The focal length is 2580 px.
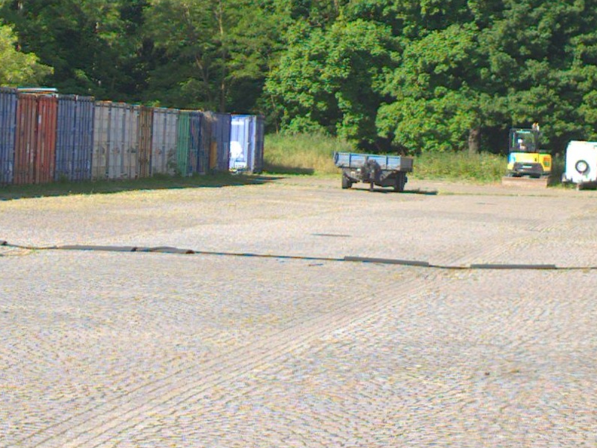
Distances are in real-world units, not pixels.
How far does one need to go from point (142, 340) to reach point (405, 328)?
3698 millimetres

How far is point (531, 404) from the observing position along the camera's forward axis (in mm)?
16015

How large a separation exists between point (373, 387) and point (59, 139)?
54.5 meters

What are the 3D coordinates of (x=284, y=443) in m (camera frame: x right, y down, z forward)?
(-0.07, 1.15, 13.71)

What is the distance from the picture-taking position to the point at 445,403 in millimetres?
15927

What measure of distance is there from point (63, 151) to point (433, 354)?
52348mm

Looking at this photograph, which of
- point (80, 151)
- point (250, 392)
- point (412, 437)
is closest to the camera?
point (412, 437)

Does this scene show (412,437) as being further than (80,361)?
No

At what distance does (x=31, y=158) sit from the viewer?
2683 inches

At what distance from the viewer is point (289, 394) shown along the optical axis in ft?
53.8

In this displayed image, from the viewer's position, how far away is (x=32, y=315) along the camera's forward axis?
21.9m

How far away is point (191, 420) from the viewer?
580 inches

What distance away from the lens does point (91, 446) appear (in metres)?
13.5

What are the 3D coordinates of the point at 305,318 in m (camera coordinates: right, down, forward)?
(0.06, 0.86, 23.78)

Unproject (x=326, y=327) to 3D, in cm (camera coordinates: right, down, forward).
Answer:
(24, 90, 2278)

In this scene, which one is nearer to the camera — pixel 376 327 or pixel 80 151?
pixel 376 327

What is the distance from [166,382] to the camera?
673 inches

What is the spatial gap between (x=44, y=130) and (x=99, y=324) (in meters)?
48.2

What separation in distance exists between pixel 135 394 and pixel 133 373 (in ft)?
4.42

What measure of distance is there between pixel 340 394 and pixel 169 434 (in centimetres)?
253

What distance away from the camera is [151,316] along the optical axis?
22.7 metres

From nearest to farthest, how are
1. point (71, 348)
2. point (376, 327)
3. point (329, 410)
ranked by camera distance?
point (329, 410) → point (71, 348) → point (376, 327)
